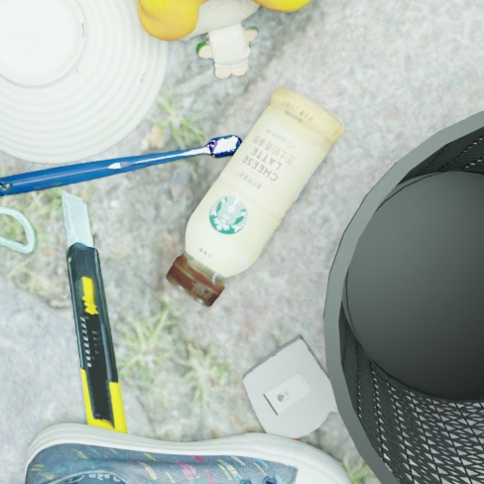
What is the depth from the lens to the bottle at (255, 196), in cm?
64.7
